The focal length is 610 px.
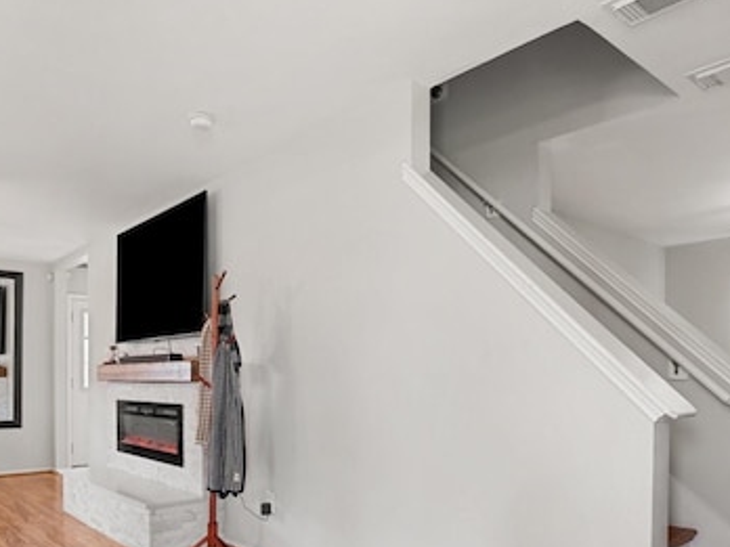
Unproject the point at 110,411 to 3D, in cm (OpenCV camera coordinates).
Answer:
(-231, 128, 542)

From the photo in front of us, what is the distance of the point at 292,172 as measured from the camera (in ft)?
11.9

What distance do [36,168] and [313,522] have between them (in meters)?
2.97

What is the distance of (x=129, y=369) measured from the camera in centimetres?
473

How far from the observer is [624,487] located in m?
1.99

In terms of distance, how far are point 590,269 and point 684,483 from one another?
3.99ft

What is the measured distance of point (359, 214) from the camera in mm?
3148

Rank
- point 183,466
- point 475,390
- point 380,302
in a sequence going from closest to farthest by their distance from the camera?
point 475,390 → point 380,302 → point 183,466

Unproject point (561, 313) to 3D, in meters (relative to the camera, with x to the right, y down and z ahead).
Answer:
(0.74, 0.16, 2.26)

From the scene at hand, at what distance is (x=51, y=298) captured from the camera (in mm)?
7621

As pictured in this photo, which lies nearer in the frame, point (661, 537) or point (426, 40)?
point (661, 537)

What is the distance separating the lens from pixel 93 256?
19.8ft

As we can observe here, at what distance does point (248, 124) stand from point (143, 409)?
2.66 m

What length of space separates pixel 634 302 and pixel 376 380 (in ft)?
4.87

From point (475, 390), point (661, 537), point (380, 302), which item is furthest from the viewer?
point (380, 302)

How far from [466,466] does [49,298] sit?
6.73 metres

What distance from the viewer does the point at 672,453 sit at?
299cm

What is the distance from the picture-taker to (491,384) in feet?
8.00

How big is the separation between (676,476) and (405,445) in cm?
142

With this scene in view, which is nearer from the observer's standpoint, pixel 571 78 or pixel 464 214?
pixel 464 214

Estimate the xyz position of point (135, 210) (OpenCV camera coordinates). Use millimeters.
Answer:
(-1889, -483, 5159)

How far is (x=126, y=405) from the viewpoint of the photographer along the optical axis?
16.8 feet
